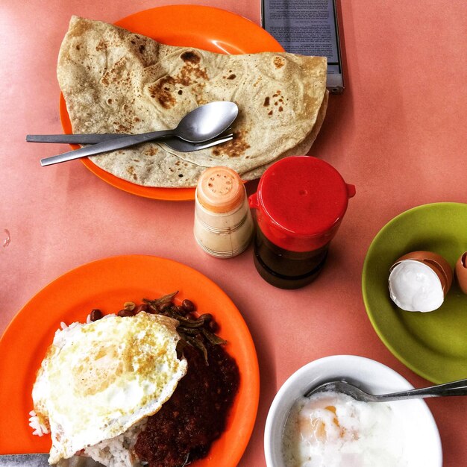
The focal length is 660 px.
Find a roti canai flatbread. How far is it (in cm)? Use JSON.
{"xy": [180, 86], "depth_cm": 64.0}
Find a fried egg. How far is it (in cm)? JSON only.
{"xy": [105, 378], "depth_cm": 51.4}
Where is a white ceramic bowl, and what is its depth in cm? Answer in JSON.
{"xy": [374, 383], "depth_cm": 48.6}
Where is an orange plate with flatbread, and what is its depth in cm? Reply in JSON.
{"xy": [185, 34], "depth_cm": 66.6}
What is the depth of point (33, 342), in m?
0.548
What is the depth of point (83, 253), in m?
0.600
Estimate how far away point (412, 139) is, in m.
0.639
